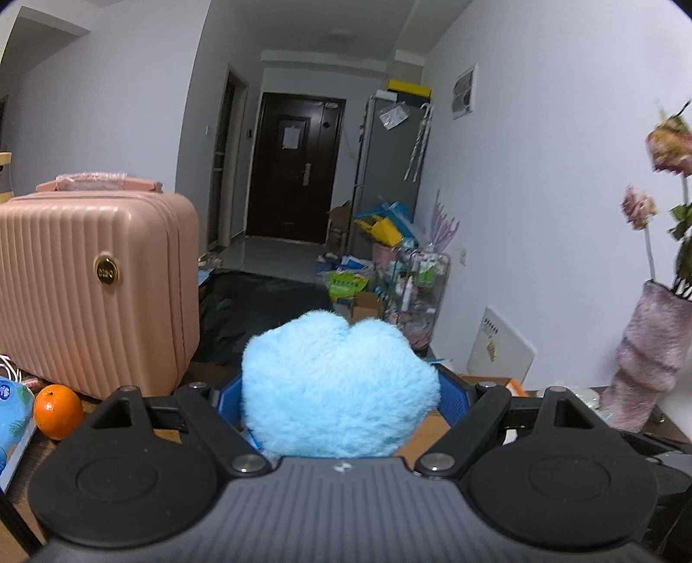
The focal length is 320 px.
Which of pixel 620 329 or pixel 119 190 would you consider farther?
pixel 620 329

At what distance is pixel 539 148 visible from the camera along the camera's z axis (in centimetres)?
101.1

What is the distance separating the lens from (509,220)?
1.247 m

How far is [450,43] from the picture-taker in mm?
1995

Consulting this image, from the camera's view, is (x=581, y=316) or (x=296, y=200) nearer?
(x=581, y=316)

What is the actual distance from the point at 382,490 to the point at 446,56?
3002 mm

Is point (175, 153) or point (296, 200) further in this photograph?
point (296, 200)

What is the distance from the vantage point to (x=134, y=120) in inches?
76.69

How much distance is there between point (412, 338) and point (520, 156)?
1277 mm

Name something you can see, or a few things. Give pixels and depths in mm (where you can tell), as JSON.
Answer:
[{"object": "orange", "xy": [57, 412]}, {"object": "pink suitcase", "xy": [93, 286], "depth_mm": 236}]

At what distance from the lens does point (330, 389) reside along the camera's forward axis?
0.106 meters

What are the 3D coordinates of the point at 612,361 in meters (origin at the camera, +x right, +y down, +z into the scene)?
(0.697, 0.189, 0.609)

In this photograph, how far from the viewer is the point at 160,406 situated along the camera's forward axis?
0.084 meters

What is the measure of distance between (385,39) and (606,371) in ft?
12.156

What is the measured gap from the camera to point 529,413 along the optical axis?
3.38 inches

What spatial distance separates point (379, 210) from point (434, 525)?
8.668ft

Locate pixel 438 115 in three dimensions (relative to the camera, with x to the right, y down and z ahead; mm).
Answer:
(771, -1413, 2298)

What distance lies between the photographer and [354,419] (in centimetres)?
10.1
